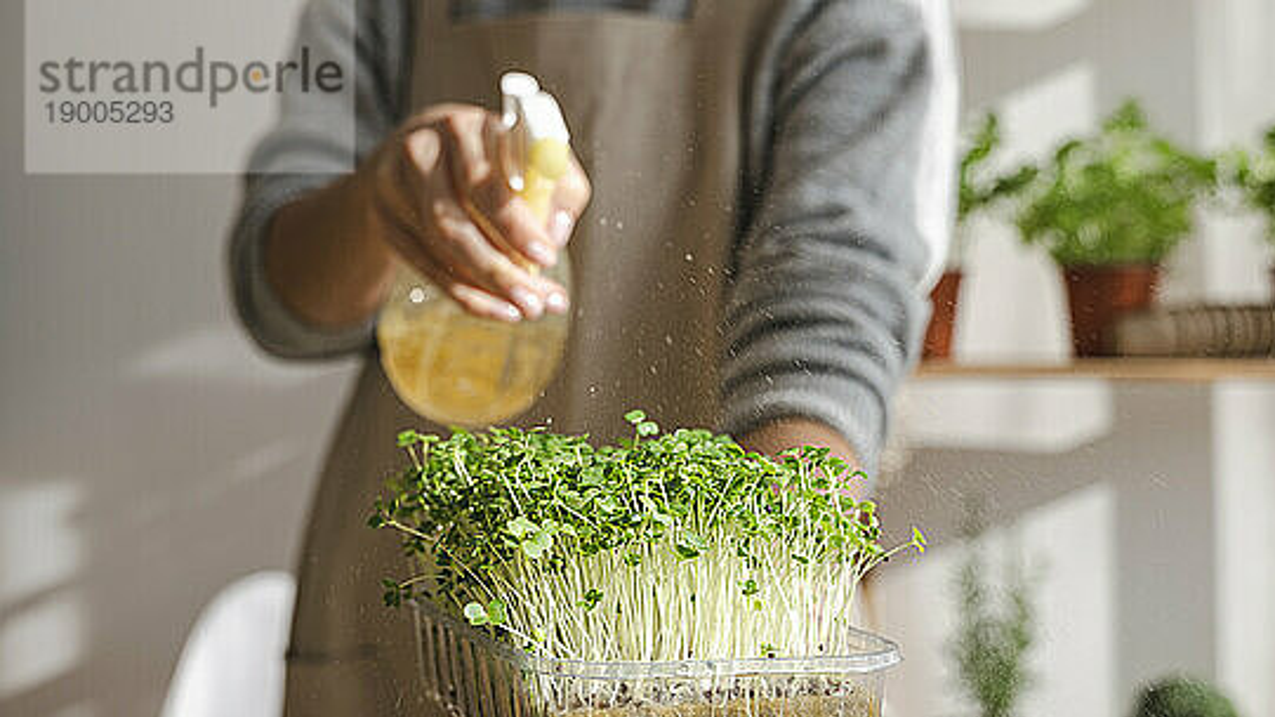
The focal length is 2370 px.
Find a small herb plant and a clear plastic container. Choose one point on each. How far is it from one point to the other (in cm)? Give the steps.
Small herb plant: pixel (635, 543), depth ≈ 90.2 cm
Clear plastic container: pixel (658, 713), depth ≈ 89.4 cm
Gap in the image plane ≈ 6.4 cm
Depth gap = 90.2 - 89.4 = 0.8 cm
Distance = √(gap in the image plane² + depth gap²) = √(6.4² + 0.8²) = 6.4 cm
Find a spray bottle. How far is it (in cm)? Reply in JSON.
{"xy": [472, 343], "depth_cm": 97.9}
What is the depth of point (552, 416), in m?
0.967
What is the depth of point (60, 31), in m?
1.018
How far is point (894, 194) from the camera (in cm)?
94.5
